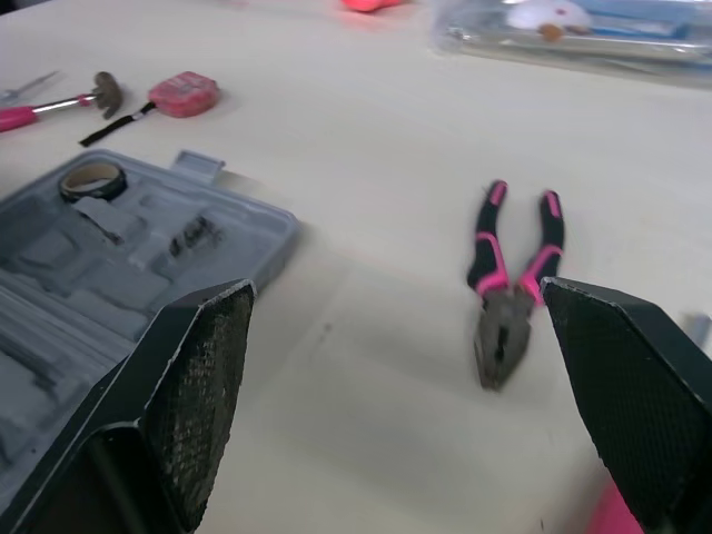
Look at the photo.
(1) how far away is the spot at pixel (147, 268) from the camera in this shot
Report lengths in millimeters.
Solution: 255 mm
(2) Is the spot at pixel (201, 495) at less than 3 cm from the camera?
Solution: Nope
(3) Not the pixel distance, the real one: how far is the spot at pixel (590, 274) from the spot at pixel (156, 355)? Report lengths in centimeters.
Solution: 24.7 cm
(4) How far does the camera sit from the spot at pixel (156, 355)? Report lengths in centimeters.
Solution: 6.3 cm
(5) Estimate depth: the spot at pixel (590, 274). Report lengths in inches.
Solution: 9.8 in
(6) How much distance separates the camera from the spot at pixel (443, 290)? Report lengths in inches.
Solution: 9.7 in
